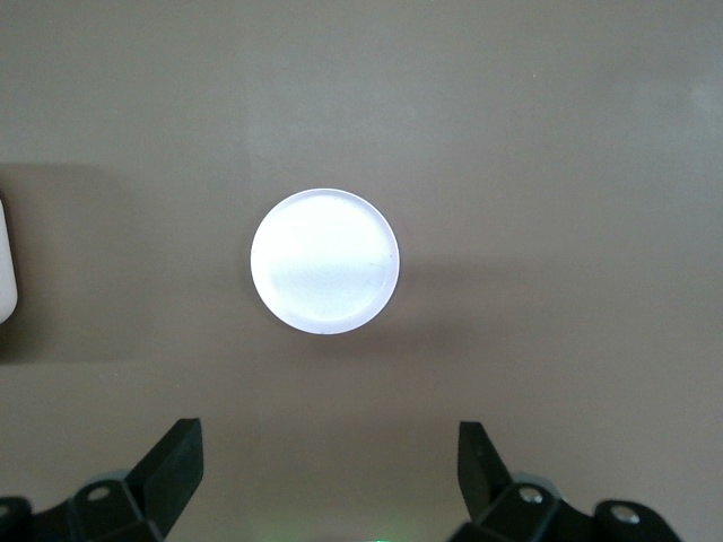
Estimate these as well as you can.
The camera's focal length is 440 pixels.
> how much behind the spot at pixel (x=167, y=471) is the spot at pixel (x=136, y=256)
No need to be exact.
The spot at pixel (x=136, y=256) is farther by 435 mm.
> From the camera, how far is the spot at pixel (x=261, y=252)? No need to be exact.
Estimated at 551 mm.
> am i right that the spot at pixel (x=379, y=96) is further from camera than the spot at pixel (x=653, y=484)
no
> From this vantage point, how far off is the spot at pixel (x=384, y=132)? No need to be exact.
Around 534 mm.
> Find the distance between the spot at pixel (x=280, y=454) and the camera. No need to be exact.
611 mm, roughly.
